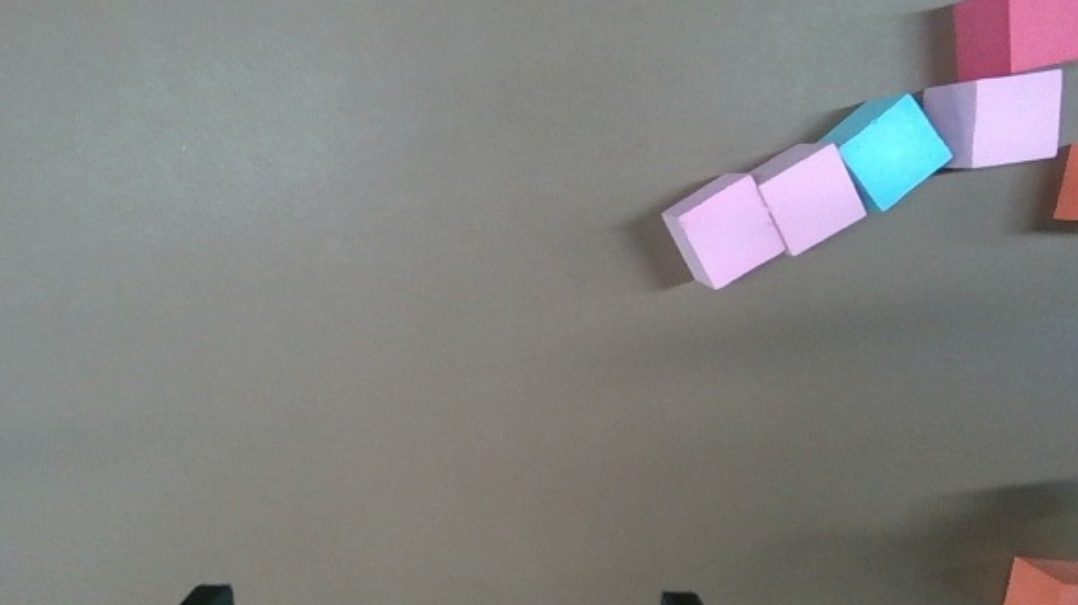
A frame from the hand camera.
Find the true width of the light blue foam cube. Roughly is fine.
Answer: To grasp the light blue foam cube, the gripper must open about 6 cm.
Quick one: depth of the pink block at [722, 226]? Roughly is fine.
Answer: From the lens, the pink block at [722, 226] is about 53 cm away.
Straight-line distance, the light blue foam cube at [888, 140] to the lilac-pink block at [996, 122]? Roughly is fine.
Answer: The real-world distance between the light blue foam cube at [888, 140] and the lilac-pink block at [996, 122] is approximately 7 cm.
